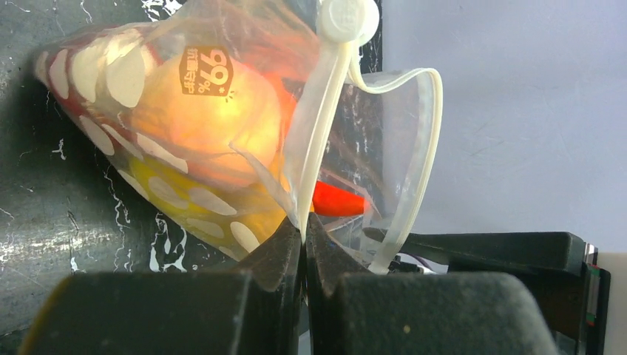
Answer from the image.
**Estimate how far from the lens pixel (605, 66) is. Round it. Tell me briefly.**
About 53 centimetres from the camera.

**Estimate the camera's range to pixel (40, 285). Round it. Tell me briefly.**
The depth is 24 centimetres.

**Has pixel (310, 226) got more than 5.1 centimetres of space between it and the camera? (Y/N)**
Y

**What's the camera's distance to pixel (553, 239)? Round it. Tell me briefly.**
Pixel (553, 239) sits about 17 centimetres away.

